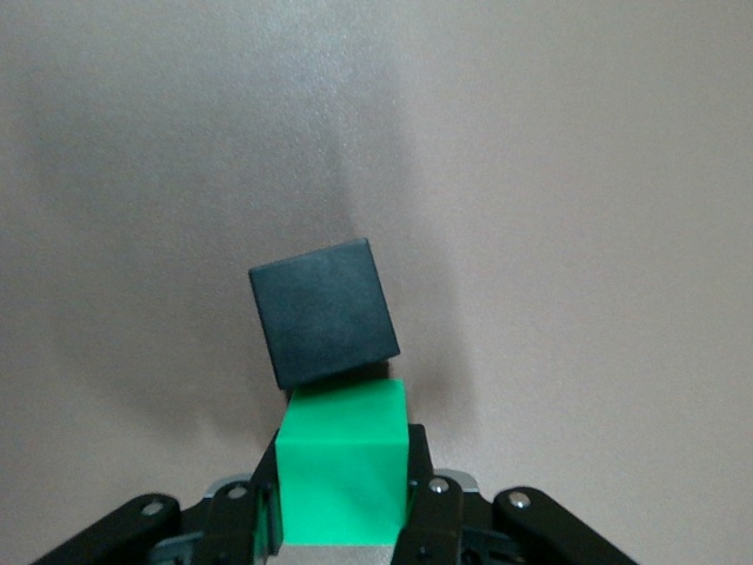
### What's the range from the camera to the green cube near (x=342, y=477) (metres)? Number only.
0.122

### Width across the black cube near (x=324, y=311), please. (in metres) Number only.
0.035

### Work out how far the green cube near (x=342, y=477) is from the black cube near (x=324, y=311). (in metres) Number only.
0.045

